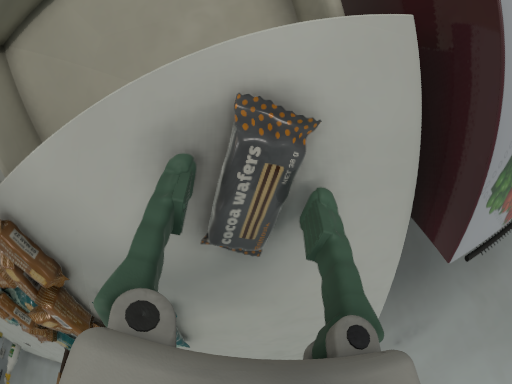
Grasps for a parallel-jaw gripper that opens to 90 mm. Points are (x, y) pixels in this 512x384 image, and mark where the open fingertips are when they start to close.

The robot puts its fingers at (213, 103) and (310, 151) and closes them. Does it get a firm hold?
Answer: Yes

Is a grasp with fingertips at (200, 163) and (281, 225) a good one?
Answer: Yes

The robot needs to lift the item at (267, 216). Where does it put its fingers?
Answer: [[203, 161], [296, 185]]

